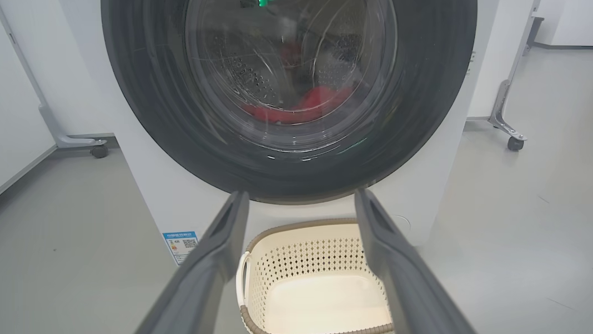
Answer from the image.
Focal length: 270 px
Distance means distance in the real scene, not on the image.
The distance separating the spot at pixel (358, 285) and the spot at pixel (161, 188) is roughly 0.409 m.
Measured from the camera, the spot at pixel (28, 97) is 0.849 m away.
The spot at pixel (589, 108) appears at a camera distance of 1.236 m.
From the viewpoint of this photo, the spot at pixel (358, 285) is 0.547 m away.
In this image, the depth of the spot at pixel (331, 148) is roughly 0.420 m.
The camera sees the spot at pixel (312, 198) at a depth of 0.446 m.
The distance from the camera to the spot at pixel (114, 65) is 0.323 m.
